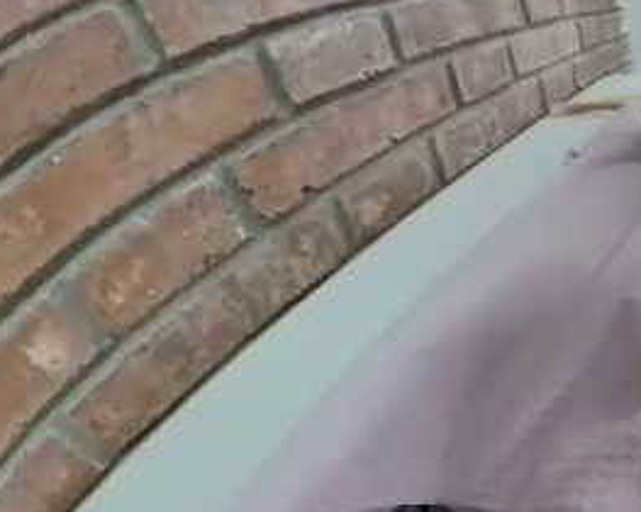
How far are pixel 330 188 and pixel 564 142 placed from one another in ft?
0.78

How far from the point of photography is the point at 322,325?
23.3cm

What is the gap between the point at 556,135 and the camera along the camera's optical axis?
13.39 inches

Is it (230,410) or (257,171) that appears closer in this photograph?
(230,410)

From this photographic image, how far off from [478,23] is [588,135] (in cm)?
17.2

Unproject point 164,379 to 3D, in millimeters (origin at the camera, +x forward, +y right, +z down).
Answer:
(241, -108, 79)

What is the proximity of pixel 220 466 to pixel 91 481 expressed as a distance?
132 mm

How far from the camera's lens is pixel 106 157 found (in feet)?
0.70

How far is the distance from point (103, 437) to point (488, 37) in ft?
1.66

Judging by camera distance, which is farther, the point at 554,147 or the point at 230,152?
the point at 554,147

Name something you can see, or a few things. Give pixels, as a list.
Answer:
- rough red brick wall (76, 86)

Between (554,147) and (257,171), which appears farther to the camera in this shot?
(554,147)

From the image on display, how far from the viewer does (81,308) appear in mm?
213

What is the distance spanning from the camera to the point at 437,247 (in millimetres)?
248

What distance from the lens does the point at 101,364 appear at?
0.721 feet

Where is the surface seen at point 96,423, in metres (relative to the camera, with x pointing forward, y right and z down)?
(0.218, -0.152, 0.100)

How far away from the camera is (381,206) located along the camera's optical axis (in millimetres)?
320

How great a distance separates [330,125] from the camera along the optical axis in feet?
0.94
